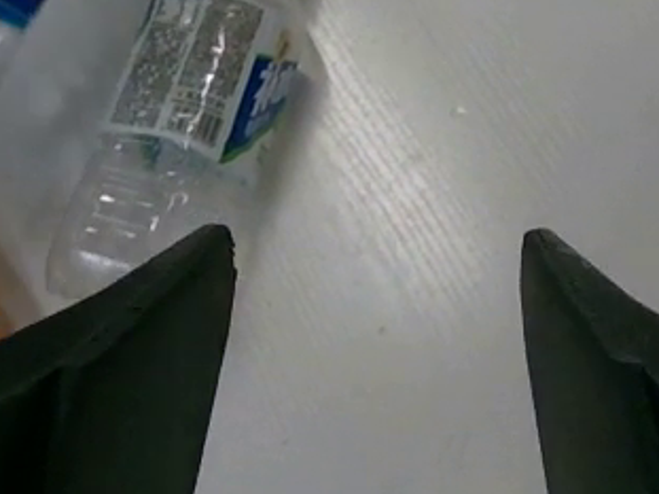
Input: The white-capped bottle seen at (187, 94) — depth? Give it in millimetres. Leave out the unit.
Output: 340
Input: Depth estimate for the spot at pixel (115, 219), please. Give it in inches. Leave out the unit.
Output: 13.2
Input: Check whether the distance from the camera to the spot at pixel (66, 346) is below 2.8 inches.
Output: no
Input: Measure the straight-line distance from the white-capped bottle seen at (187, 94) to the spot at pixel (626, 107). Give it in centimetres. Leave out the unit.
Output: 20.0
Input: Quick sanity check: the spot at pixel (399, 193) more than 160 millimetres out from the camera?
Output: yes
